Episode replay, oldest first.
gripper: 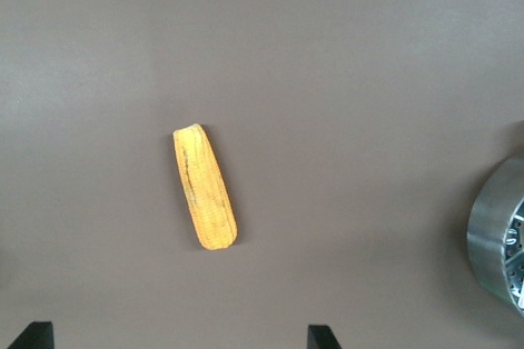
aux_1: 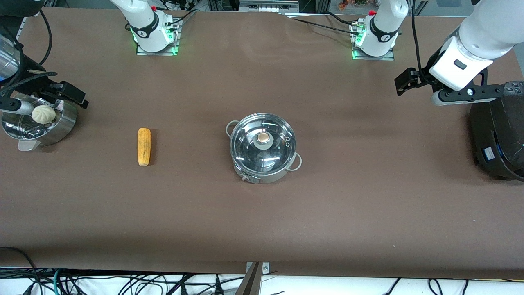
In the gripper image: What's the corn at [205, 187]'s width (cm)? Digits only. 5.1
